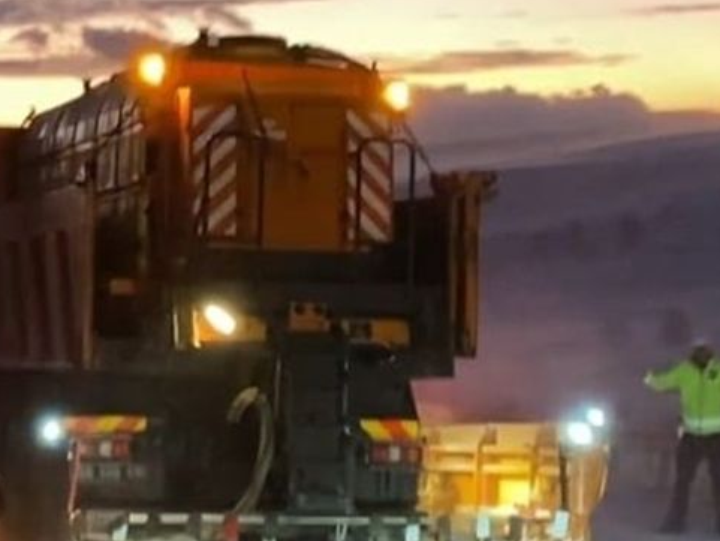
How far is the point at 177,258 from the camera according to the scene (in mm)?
18294

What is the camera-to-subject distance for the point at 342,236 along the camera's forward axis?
18962 mm

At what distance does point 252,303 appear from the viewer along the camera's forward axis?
60.0 feet

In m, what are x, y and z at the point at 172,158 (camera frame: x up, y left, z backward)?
(0.74, 1.23, -18.50)

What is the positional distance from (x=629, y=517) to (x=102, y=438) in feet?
36.2

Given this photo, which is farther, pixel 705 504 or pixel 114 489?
pixel 705 504

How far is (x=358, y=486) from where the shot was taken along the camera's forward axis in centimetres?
1802

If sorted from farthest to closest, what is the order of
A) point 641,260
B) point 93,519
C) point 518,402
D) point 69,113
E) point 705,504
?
1. point 641,260
2. point 518,402
3. point 705,504
4. point 69,113
5. point 93,519

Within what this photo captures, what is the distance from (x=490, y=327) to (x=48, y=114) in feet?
148

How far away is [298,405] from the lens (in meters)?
17.9

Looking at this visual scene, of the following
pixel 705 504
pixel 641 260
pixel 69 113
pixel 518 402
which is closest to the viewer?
pixel 69 113

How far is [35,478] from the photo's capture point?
66.1 ft

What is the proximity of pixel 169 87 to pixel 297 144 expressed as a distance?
937 millimetres

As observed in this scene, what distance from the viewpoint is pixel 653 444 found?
30.7 metres

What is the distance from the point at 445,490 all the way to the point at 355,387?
1614 millimetres

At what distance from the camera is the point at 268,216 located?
737 inches

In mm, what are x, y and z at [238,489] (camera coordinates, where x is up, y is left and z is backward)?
(-1442, 798, -18612)

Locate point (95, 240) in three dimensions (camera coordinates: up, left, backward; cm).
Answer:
(20, 178, -1895)

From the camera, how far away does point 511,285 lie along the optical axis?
76.6 m

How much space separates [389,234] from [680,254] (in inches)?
2397

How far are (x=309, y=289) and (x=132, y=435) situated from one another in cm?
152

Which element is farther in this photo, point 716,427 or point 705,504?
point 705,504

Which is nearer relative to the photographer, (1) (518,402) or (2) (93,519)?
(2) (93,519)
